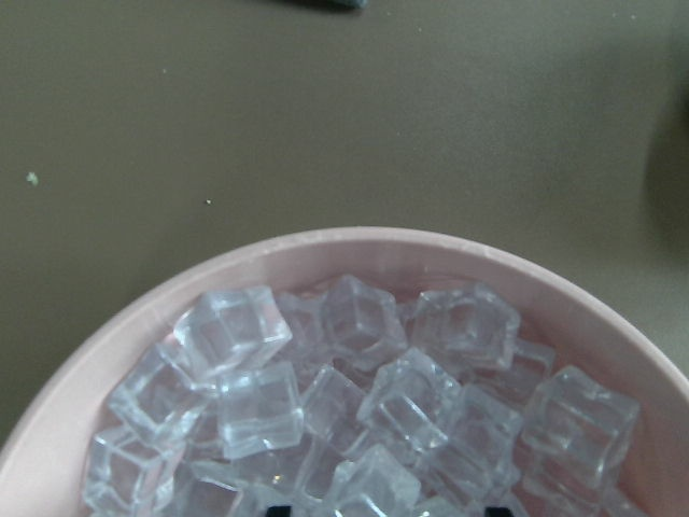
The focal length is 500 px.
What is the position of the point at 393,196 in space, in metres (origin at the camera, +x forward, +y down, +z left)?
(0.231, -0.028, -0.022)

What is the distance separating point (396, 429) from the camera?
0.515 ft

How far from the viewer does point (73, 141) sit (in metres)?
0.24

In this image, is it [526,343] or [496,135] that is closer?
[526,343]

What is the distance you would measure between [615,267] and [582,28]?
0.383ft

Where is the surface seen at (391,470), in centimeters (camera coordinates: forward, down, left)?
(15.7, 6.7, -1.4)

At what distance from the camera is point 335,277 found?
153mm

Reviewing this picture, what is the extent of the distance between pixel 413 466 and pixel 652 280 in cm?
14.6

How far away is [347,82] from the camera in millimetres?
239

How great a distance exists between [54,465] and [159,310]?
54mm

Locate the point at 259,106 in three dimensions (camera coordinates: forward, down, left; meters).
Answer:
(0.238, -0.072, 0.041)

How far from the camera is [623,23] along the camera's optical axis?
0.24 m

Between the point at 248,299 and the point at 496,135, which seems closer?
the point at 248,299

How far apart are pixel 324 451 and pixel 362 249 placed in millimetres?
72

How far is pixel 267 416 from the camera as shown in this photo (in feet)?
0.51

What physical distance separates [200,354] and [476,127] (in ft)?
0.54

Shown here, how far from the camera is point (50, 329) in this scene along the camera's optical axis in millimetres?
226

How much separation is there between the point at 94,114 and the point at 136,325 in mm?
155

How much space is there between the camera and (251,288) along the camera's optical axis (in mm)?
143

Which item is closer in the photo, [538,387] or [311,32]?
[538,387]

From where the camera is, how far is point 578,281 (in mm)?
225
